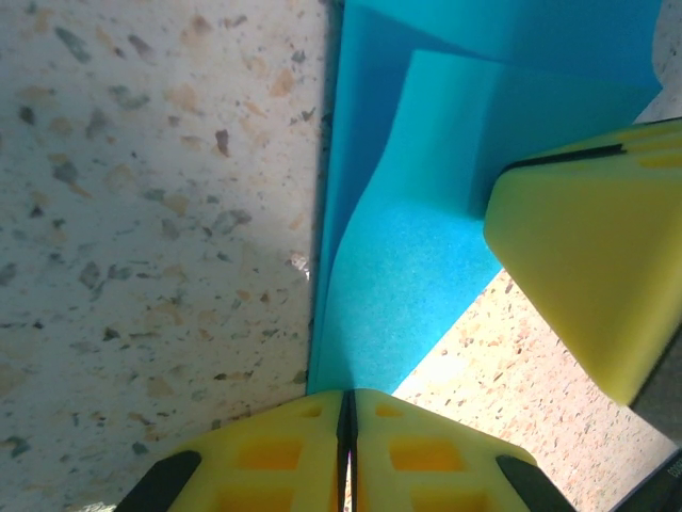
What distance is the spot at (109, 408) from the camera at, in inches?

2.5 in

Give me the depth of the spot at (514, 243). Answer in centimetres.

7.7 cm

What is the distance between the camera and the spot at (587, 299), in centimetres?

6.3 cm

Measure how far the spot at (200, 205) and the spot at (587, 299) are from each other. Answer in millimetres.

61 mm

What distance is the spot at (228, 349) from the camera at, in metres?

0.073 m

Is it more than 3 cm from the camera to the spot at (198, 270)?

yes

